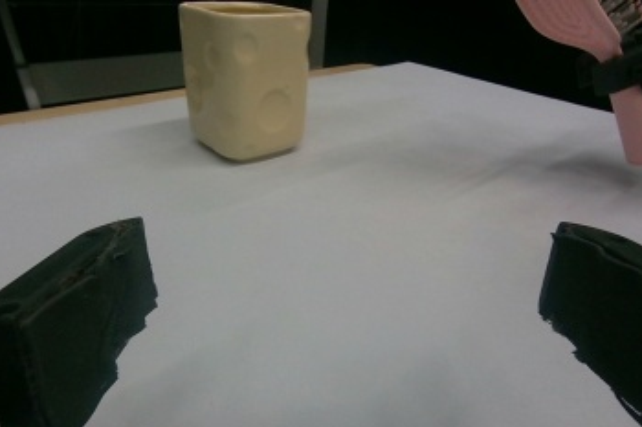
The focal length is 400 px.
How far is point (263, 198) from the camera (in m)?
0.278
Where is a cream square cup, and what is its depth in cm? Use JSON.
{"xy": [244, 39], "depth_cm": 26.9}
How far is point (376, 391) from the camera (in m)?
0.158
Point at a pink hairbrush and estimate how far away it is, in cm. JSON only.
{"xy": [578, 22], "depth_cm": 26.5}
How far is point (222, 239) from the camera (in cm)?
23.5
